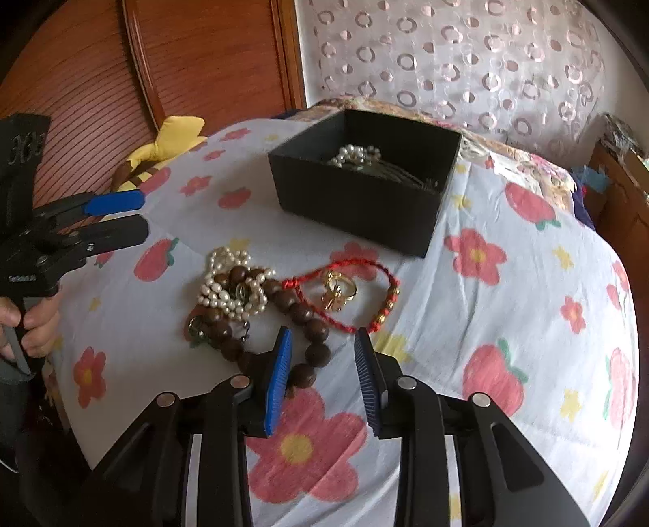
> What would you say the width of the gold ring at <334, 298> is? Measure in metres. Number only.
0.020
